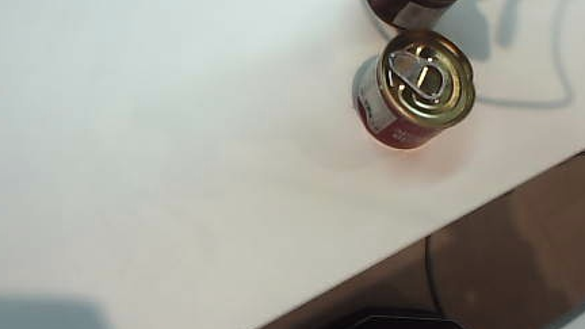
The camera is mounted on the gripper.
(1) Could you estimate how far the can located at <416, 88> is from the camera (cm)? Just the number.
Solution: 30.2
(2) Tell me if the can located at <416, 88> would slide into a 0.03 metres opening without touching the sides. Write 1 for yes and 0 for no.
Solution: 0
